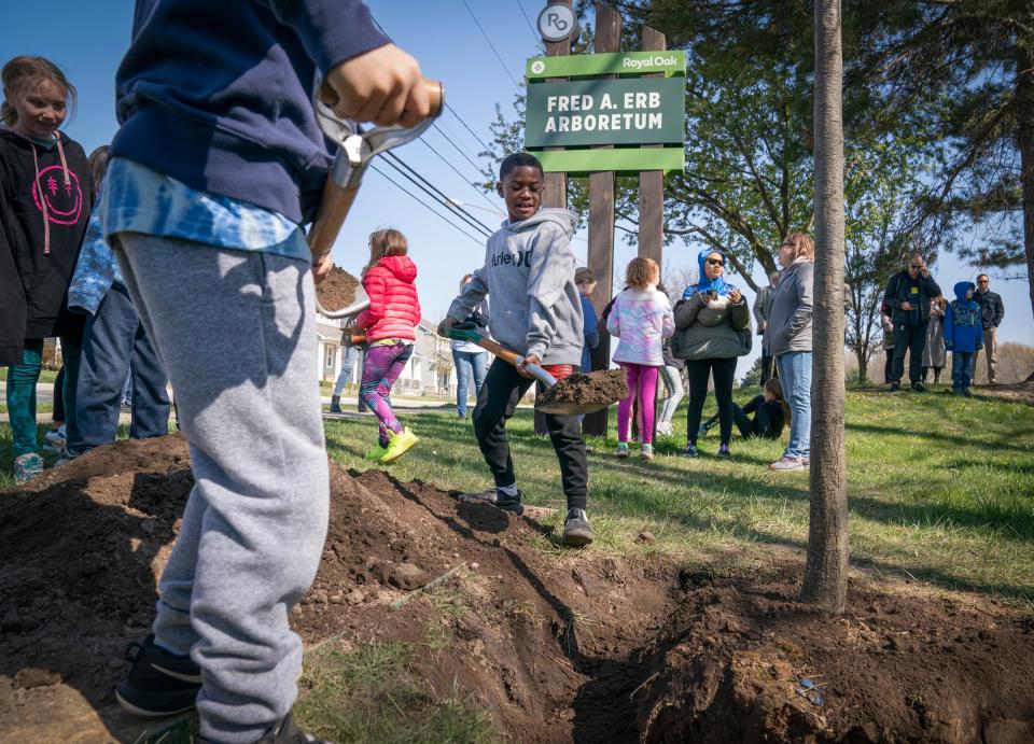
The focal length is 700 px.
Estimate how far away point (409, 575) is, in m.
2.59
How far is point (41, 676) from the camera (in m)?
1.66
